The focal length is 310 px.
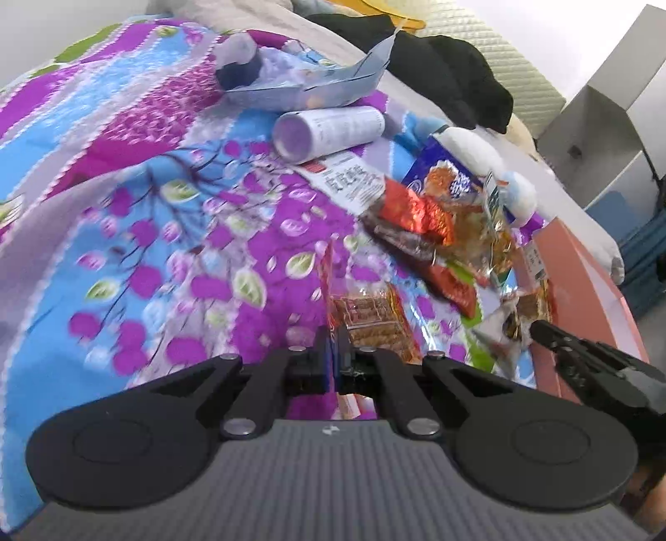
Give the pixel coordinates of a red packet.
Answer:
[333,291]

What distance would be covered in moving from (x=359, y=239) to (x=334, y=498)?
10.34 inches

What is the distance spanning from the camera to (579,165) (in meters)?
1.70

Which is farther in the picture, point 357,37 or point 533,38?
point 533,38

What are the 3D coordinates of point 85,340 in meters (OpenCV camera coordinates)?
(-0.134, 0.043, 0.125)

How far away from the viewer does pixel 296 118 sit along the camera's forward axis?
0.997 ft

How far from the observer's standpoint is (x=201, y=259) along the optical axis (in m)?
0.20

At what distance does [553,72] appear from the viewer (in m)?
1.41

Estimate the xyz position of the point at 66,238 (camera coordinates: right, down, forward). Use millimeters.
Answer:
(-156, -13, 134)

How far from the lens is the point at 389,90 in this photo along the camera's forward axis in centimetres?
54.7

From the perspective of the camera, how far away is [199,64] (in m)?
0.36

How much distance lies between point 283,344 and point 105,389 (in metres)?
0.12

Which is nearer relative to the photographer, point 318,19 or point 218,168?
point 218,168

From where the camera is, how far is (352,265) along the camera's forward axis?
0.27 metres

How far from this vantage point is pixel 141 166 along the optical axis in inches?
6.76

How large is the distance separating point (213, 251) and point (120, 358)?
9.8 cm

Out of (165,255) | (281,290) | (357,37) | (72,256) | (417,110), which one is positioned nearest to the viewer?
(72,256)

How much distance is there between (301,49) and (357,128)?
24.1 centimetres
